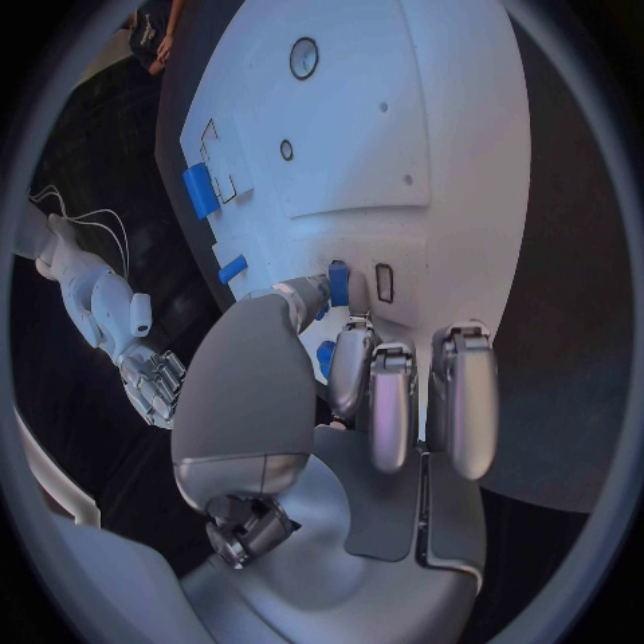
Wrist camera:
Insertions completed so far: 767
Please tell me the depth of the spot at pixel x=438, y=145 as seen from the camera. 2.5 inches
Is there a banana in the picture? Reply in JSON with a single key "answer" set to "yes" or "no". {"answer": "no"}
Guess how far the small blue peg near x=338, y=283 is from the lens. 5.3 inches
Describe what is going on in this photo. A grey and silver robot hand is reaching over a white board with outlined holes and holding a blue piece against it. More blue pieces are nearby, and a second, white robot arm and hand is on the left. Part of a person can be seen at the top left against a dark background.
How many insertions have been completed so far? So far, 767 insertions have been completed.
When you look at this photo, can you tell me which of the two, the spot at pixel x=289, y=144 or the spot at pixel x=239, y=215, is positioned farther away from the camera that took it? the spot at pixel x=239, y=215
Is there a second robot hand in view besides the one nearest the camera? Yes, on the left.
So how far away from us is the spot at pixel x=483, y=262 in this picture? 3.0 inches
